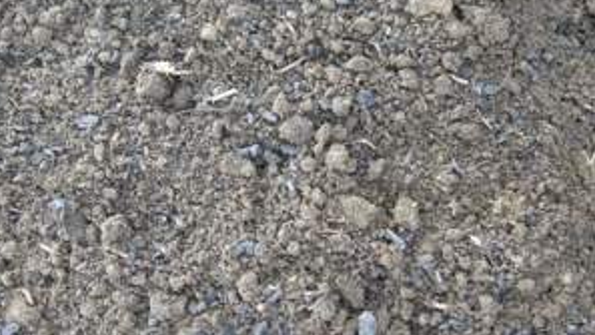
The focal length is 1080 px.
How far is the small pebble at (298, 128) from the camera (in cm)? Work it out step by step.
Edge pixels: (278, 130), (314, 130)
Physical size ≈ 2.5 cm
Size in pixels = 314 − 278 = 36 px
Depth = focal length × physical size ÷ size in pixels = 1080 × 2.5 ÷ 36 = 75.0 cm
